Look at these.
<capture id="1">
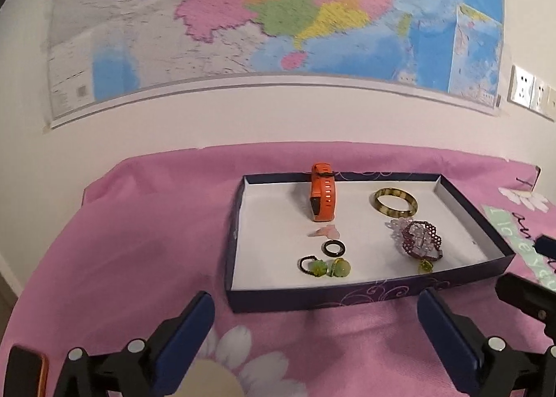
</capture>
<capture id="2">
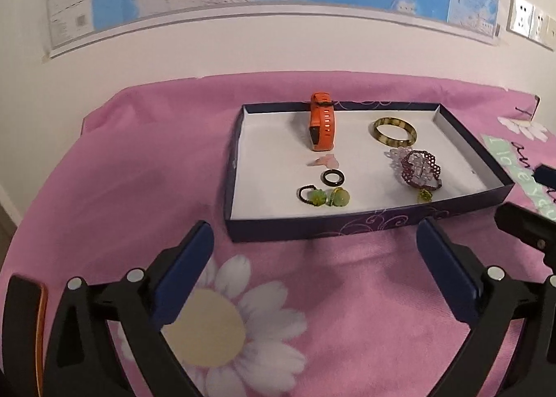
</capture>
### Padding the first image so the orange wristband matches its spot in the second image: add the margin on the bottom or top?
bottom

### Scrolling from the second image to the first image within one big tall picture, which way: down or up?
up

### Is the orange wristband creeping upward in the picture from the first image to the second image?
yes

